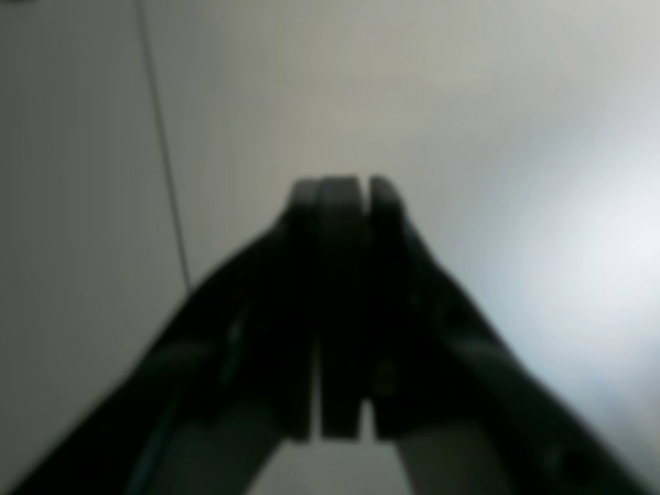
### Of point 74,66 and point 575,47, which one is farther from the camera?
Point 575,47

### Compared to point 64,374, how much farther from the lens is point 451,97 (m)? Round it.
Approximately 0.16 metres

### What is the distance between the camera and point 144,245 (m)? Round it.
Approximately 0.24 metres

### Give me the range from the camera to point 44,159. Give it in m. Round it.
Approximately 0.25 metres

